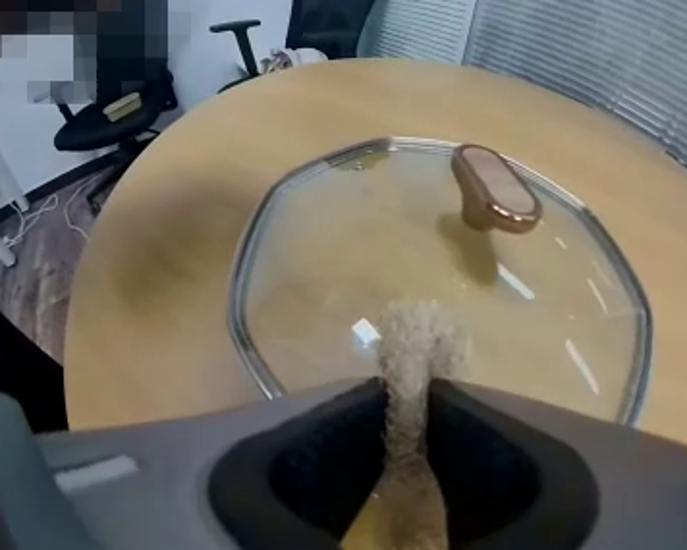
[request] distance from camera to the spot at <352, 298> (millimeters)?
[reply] 179
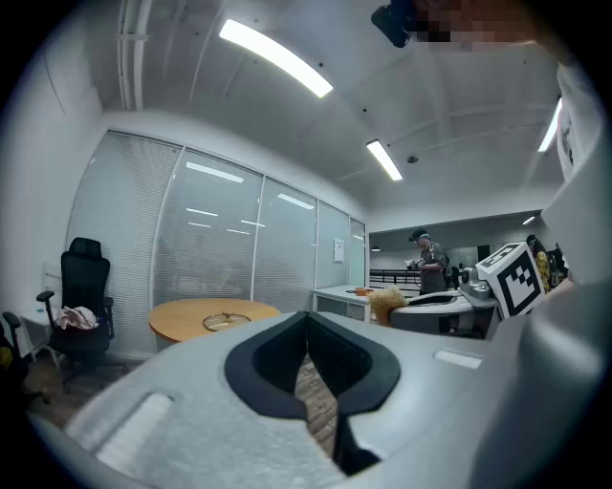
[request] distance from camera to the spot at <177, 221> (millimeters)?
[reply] 1220
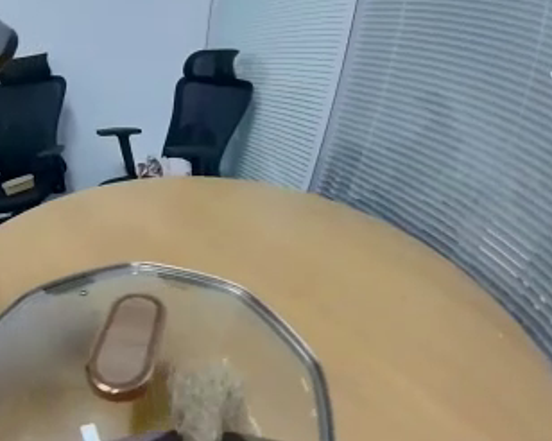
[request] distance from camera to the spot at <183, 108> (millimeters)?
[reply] 1519
